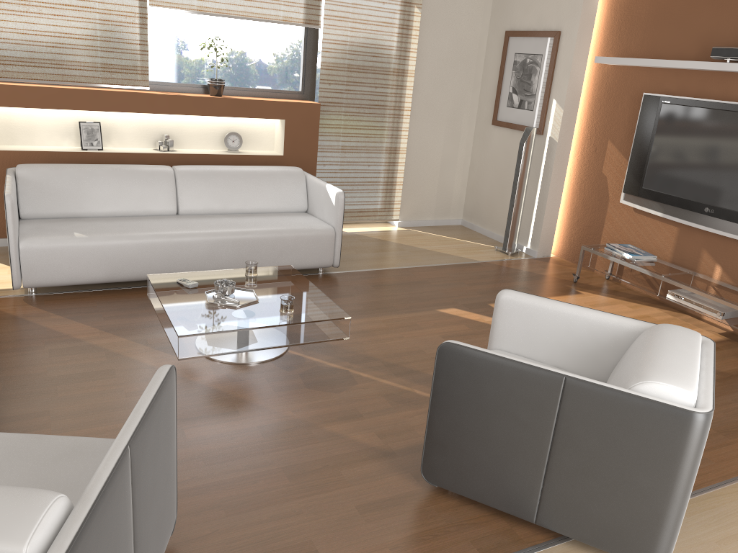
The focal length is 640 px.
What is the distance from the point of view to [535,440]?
2244 millimetres

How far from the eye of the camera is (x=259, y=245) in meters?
4.59

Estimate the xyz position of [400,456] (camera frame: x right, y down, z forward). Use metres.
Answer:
(0.13, 0.77, 2.75)

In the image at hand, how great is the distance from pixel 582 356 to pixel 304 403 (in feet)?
4.30

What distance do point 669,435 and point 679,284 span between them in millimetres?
2750

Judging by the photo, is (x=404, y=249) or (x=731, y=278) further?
(x=404, y=249)

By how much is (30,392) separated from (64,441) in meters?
1.15

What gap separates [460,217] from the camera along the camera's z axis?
22.8 ft

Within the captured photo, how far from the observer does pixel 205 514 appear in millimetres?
2299

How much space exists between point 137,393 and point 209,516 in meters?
0.97

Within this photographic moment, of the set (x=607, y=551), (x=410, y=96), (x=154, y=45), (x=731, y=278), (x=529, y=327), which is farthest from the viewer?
(x=410, y=96)

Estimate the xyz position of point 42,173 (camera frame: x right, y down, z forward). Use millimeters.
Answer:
(-2248, -706, 4396)

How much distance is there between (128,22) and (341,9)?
1800mm

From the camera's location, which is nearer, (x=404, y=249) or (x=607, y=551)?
(x=607, y=551)

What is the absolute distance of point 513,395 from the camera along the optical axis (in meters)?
2.24

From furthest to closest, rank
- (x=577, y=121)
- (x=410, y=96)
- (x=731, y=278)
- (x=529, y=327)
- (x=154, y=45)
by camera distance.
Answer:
(x=410, y=96)
(x=577, y=121)
(x=154, y=45)
(x=731, y=278)
(x=529, y=327)

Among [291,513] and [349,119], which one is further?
[349,119]

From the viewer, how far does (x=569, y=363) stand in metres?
2.85

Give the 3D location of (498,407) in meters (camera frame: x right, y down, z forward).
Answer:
(0.46, 0.47, 2.28)

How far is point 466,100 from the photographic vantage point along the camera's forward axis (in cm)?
652

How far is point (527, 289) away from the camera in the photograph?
16.6 ft

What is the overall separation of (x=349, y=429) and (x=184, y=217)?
2.54 m

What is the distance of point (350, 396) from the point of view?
10.5 feet
